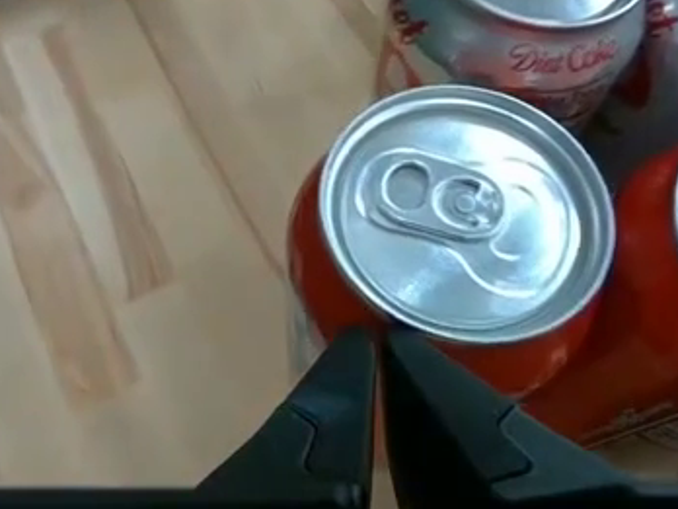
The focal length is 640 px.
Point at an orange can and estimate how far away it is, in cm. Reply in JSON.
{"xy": [452, 219], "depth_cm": 11.7}
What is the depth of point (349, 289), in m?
0.113
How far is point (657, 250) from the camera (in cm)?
12.0
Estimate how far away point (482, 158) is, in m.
0.123
